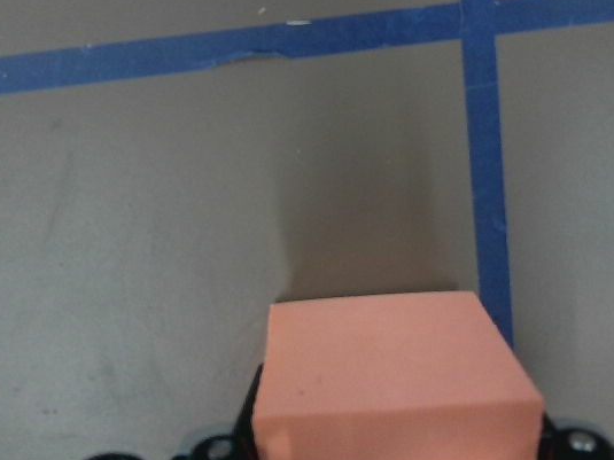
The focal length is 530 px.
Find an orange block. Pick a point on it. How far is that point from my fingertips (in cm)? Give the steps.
Where the fingertips would meet: at (381, 389), depth ≈ 16.0 cm
Orange block: at (399, 382), depth ≈ 11.8 cm
Ahead = object depth − fingertip depth = 11.8 − 16.0 = -4.2 cm
Right of the fingertips ≈ 0.1 cm
Down from the fingertips ≈ -1.7 cm
Straight-line distance = √(ahead² + right² + down²) = √((-4.2)² + 0.1² + (-1.7)²) = 4.5 cm
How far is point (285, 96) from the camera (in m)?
0.150
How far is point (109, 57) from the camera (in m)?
0.145
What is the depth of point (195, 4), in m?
0.143
